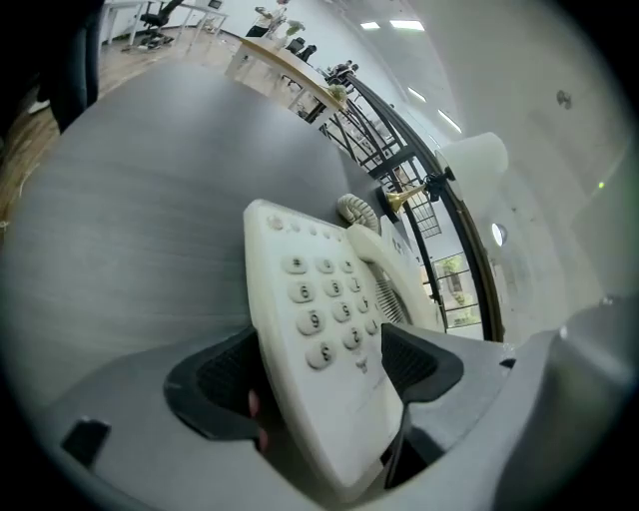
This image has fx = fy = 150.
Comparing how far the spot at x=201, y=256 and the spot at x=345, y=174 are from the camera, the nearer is the spot at x=201, y=256.
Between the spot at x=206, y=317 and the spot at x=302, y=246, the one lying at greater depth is the spot at x=302, y=246.
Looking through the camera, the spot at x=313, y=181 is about 21.2 cm away.
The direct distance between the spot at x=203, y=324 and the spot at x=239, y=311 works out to 2.5 cm.
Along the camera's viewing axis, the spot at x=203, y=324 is 7.6 cm out.
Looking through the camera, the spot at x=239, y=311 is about 9.3 cm away.
